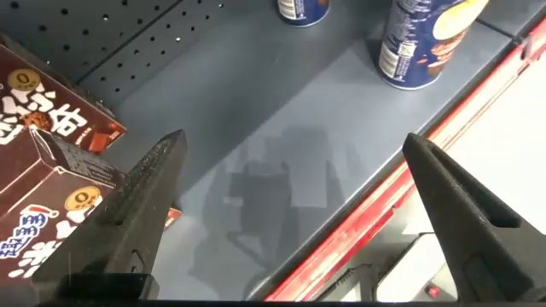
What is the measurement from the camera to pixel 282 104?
0.308 m

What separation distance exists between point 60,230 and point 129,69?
218mm

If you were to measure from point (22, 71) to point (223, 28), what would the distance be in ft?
0.719

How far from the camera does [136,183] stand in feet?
0.293

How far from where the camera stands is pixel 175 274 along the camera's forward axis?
260mm

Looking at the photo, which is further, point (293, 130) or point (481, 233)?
point (293, 130)

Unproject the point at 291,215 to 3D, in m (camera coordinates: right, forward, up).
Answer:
(0.018, 0.264, -0.053)

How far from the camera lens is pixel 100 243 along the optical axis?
0.071 metres

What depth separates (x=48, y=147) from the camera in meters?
0.153

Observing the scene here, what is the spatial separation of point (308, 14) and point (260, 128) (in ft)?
0.490

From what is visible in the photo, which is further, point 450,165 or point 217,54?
point 217,54

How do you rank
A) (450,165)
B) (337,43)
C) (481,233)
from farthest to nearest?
1. (337,43)
2. (450,165)
3. (481,233)

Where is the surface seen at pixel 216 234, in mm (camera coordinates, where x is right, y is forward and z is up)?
(-54, 268, -72)

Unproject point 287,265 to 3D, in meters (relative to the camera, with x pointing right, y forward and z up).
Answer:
(0.014, 0.249, -0.095)

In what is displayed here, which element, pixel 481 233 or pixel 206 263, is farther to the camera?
pixel 206 263

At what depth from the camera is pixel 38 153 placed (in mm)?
146

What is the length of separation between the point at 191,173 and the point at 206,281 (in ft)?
0.353

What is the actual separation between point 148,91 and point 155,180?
29.2cm

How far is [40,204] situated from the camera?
5.85 inches

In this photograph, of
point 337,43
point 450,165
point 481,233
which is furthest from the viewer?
point 337,43

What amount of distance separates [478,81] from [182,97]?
319mm

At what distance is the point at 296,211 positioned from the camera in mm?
265

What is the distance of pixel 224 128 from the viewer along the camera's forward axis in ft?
1.013
